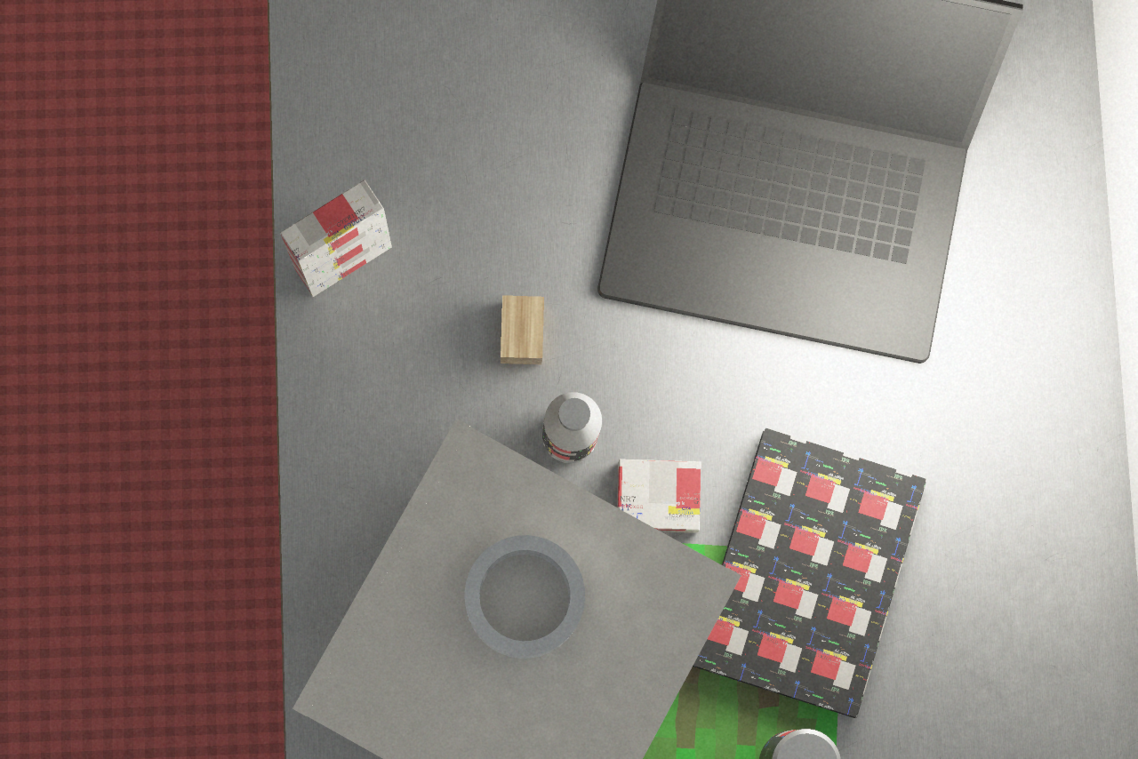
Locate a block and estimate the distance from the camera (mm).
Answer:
(522,330), 2399 mm

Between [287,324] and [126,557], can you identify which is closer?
[287,324]

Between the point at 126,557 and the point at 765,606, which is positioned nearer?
the point at 765,606

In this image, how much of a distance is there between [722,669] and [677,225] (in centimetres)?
45.4

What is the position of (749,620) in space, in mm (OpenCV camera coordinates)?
(179, 239, 2376)

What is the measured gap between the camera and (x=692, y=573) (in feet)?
6.727

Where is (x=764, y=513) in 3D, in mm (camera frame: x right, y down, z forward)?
(195, 134, 2393)

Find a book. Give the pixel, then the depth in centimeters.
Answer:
[812, 571], 238.5 centimeters

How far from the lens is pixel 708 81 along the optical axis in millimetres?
2452

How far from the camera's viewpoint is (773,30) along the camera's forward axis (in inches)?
93.53

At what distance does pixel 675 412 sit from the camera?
243.0 cm

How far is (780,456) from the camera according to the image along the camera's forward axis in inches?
94.58

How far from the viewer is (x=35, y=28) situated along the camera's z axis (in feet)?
10.579

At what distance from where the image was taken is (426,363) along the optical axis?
243.0cm

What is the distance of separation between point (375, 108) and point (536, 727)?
74.6cm

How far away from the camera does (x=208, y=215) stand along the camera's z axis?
3.191m

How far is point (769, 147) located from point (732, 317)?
18.2 centimetres

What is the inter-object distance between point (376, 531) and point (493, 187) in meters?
0.372
